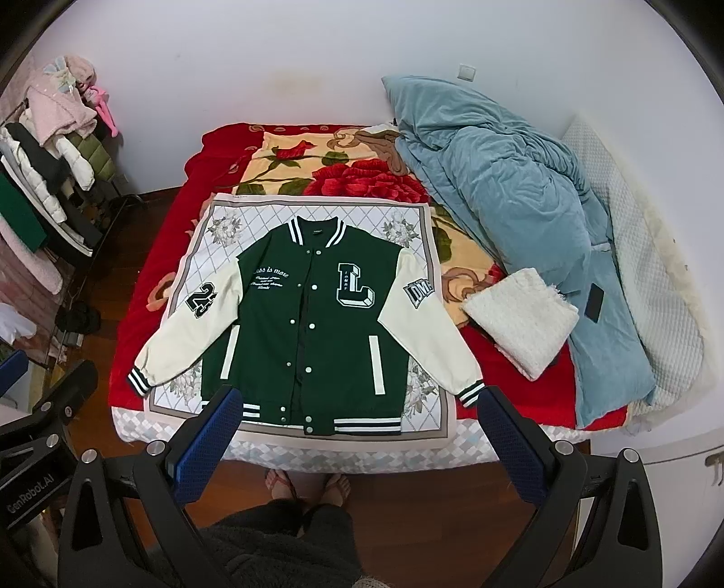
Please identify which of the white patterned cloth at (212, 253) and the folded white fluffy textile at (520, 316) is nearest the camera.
The folded white fluffy textile
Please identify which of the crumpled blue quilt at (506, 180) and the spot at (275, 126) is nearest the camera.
The crumpled blue quilt at (506, 180)
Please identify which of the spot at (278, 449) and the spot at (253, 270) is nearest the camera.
The spot at (278, 449)
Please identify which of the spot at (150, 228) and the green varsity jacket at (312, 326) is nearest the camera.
The green varsity jacket at (312, 326)
